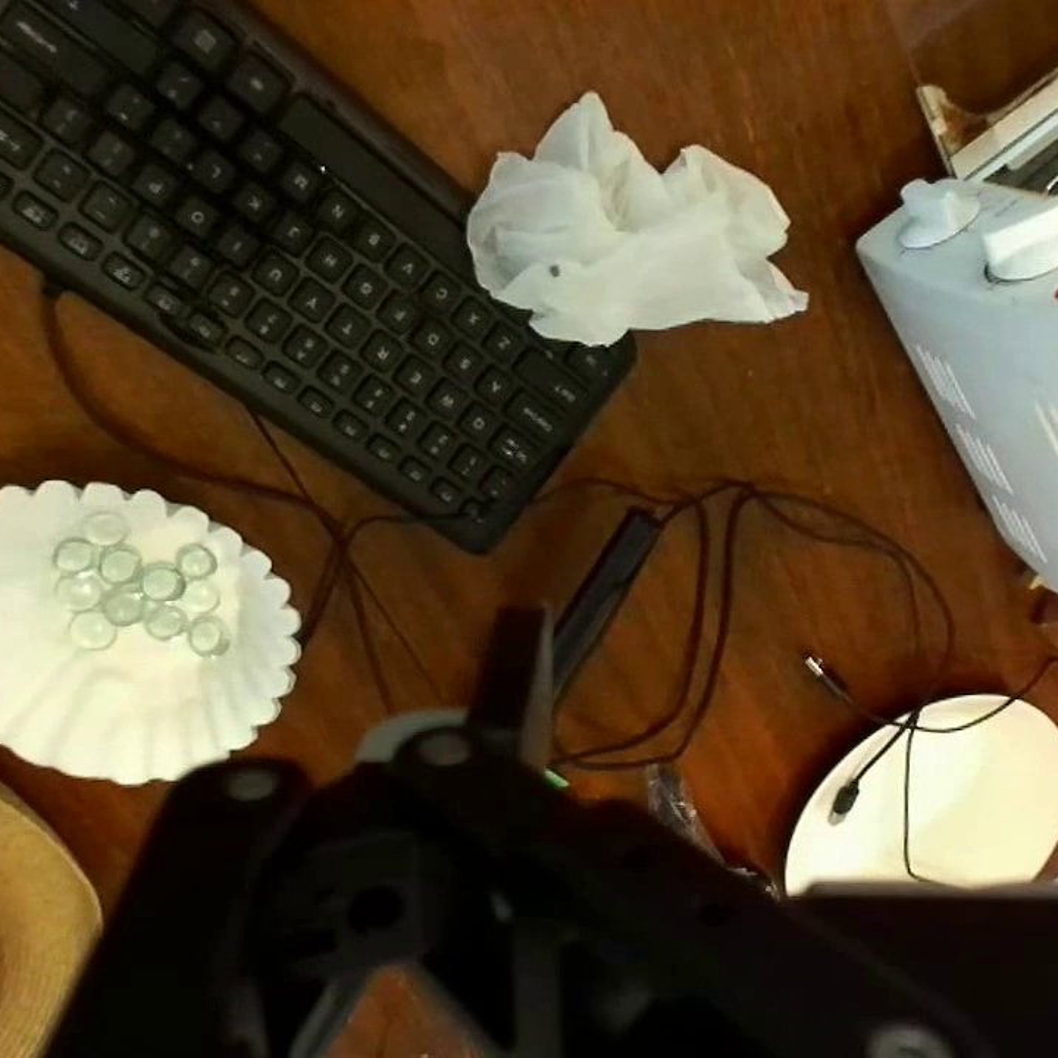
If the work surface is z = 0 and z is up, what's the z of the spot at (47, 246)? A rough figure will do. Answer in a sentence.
Its height is 2 cm.
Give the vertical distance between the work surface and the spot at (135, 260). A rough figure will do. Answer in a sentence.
It's 2 cm up.
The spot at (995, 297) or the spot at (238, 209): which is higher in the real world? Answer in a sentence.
It's the spot at (995, 297).
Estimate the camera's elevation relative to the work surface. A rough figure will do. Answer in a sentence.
The camera is at 52 cm.
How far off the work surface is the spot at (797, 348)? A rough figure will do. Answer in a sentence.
Its height is 0 cm.
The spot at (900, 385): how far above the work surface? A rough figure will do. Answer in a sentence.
It's 0 cm up.
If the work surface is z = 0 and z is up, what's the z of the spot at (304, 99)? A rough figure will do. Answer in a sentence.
It's 2 cm up.
